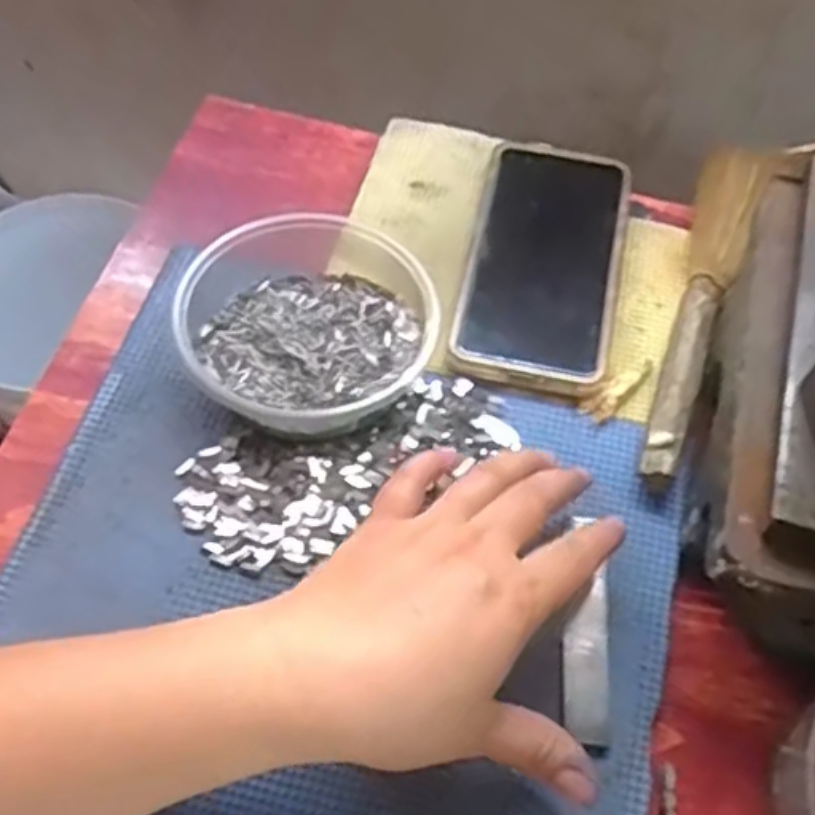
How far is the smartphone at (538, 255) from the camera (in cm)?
45.7
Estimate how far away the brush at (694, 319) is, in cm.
44.5
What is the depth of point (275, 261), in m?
0.386
